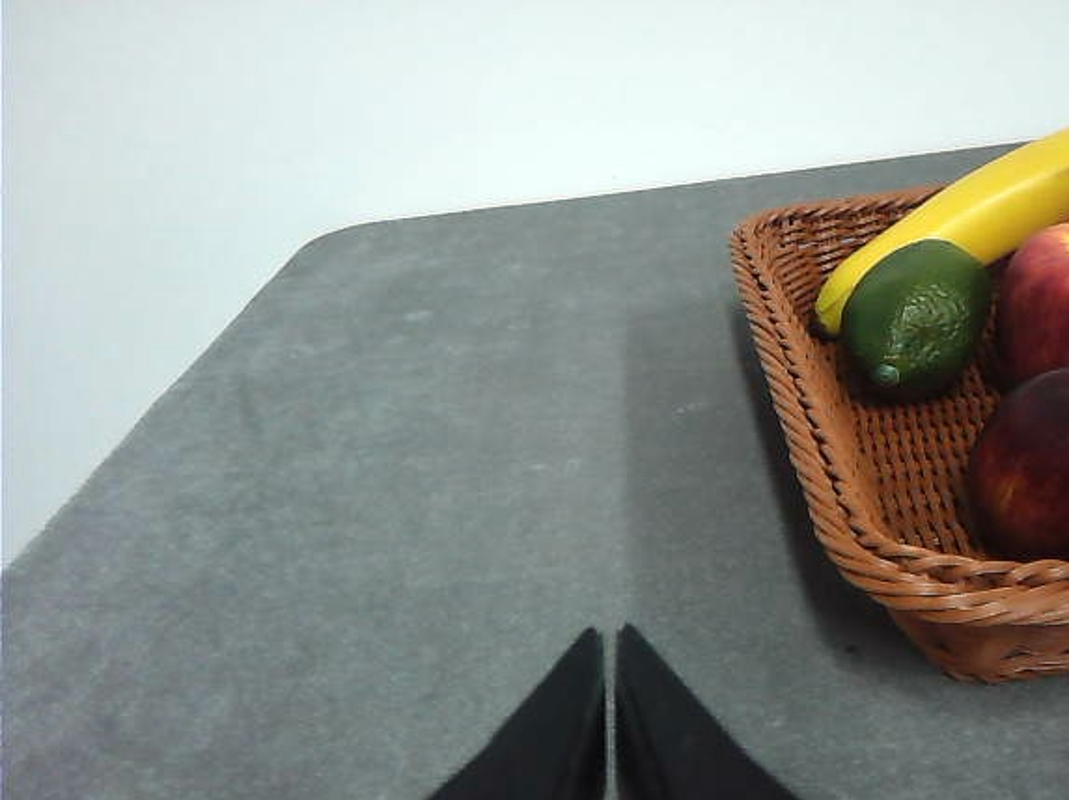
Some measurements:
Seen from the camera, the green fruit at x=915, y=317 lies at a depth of 33.1cm.
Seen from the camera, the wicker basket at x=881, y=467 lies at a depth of 32.6cm.
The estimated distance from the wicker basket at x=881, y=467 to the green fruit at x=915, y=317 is 6.0cm.
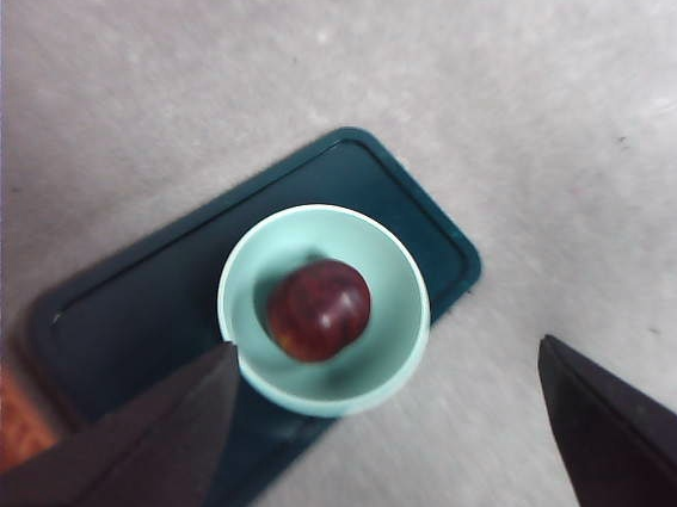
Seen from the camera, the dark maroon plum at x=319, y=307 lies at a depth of 31.1cm.
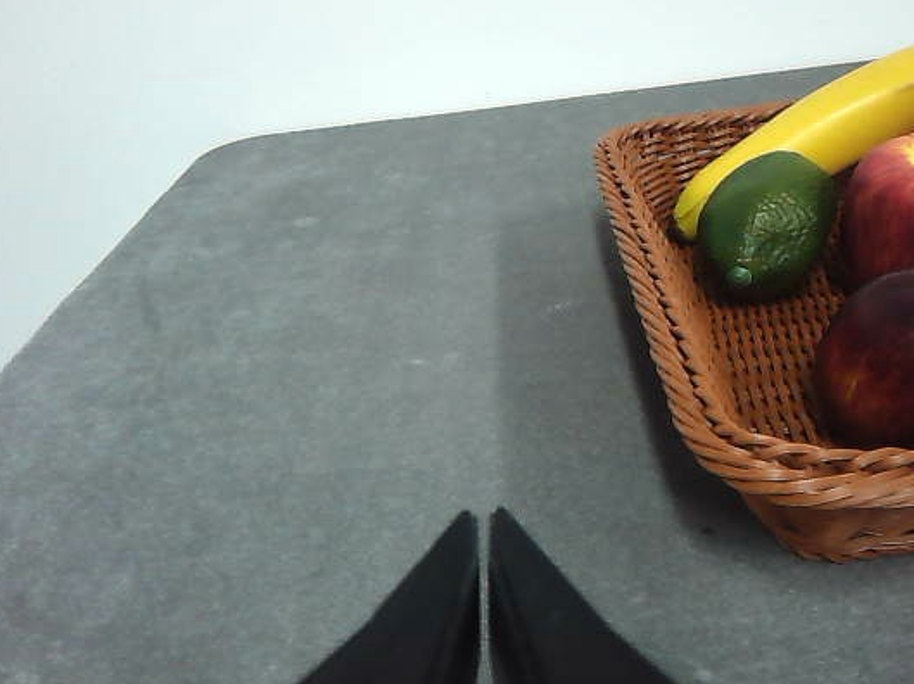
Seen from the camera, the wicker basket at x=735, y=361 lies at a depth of 32.6cm.
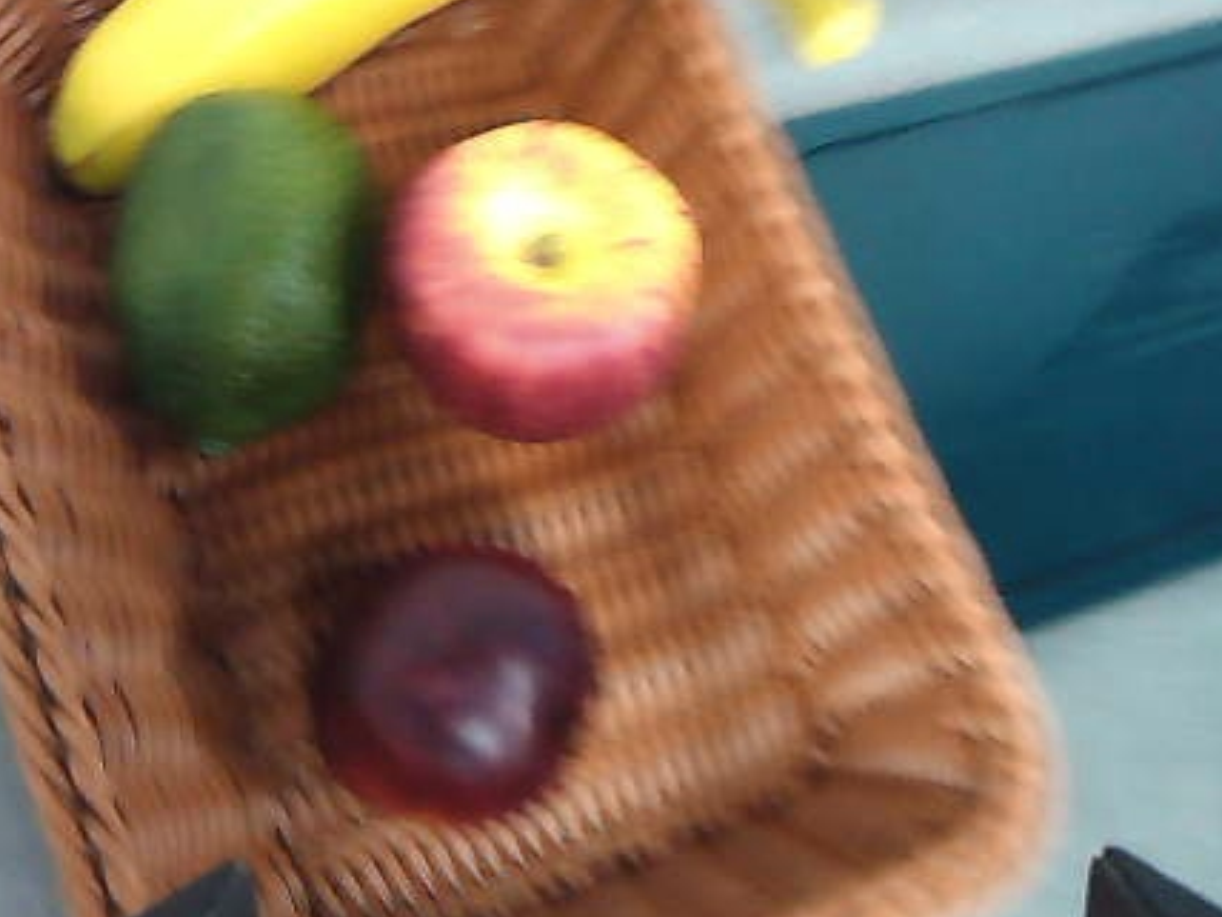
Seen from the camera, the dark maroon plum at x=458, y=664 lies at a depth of 25.4cm.
